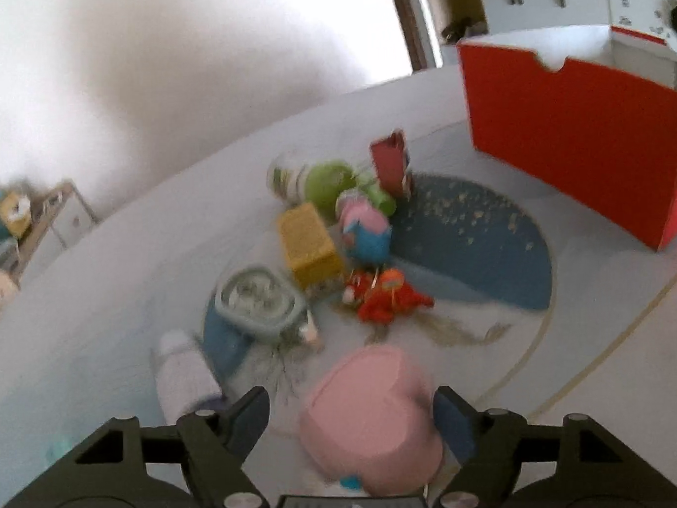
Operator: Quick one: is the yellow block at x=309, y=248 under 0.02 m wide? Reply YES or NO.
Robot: NO
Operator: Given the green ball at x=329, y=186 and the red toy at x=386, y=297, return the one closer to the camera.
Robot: The red toy
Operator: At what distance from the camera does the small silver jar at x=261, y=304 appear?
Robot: 9.1 in
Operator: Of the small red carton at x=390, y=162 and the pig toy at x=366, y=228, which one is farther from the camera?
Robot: The small red carton
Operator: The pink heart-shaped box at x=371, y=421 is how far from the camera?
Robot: 5.1 in
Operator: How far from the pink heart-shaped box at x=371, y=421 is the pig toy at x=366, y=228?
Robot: 5.1 in
